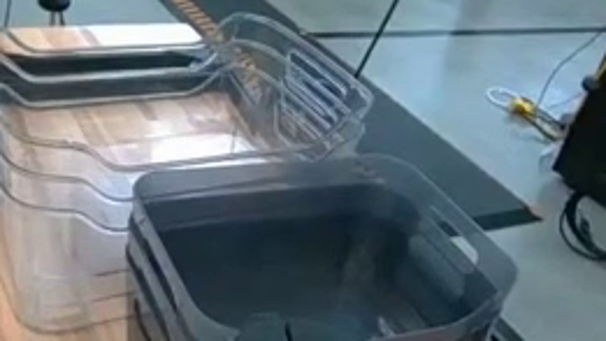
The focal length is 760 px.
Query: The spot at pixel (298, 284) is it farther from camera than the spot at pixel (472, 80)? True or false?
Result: False.
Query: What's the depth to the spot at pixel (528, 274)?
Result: Somewhere near 2.15 m.
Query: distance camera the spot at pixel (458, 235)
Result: The depth is 0.48 m.
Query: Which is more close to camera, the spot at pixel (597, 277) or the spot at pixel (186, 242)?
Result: The spot at pixel (186, 242), it seems.
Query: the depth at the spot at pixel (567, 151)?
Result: Somewhere near 2.56 m.
